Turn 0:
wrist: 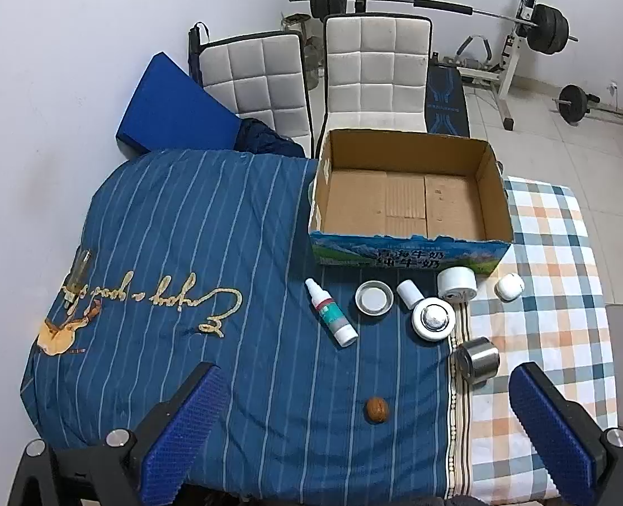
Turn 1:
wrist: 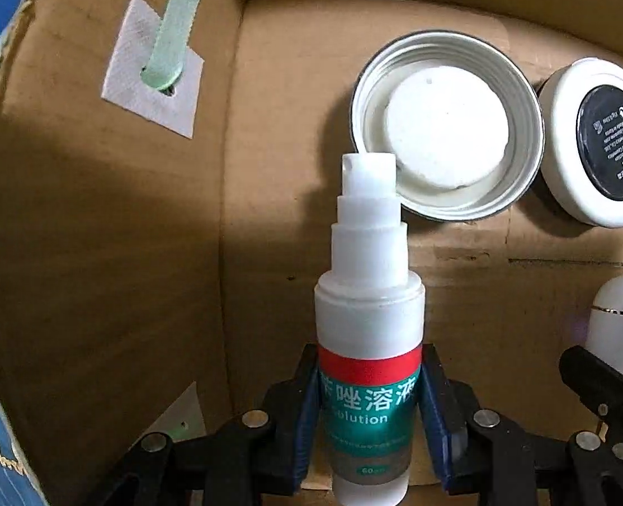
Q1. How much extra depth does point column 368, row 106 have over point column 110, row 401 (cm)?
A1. approximately 2.5 centimeters

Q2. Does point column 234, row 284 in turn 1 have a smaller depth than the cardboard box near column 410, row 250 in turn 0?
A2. yes

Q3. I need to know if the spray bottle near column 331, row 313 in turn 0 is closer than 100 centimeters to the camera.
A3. yes

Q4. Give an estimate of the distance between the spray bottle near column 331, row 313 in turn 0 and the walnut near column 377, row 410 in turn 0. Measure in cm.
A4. approximately 17.2 centimeters

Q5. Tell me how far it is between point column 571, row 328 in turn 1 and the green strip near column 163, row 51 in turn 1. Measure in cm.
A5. approximately 19.0 centimeters

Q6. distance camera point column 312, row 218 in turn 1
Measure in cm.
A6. approximately 12.5 centimeters

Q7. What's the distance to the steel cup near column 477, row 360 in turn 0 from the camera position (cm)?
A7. approximately 44.6 centimeters

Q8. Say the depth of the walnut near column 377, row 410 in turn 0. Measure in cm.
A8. approximately 46.7 centimeters

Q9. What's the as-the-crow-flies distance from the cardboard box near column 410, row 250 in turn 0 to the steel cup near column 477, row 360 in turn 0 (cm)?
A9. approximately 20.6 centimeters

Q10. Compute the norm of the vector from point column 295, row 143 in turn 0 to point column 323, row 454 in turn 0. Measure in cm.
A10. approximately 103.2 centimeters

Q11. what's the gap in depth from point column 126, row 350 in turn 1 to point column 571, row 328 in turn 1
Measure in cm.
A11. approximately 3.9 centimeters

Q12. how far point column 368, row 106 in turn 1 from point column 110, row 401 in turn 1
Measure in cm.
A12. approximately 10.7 centimeters

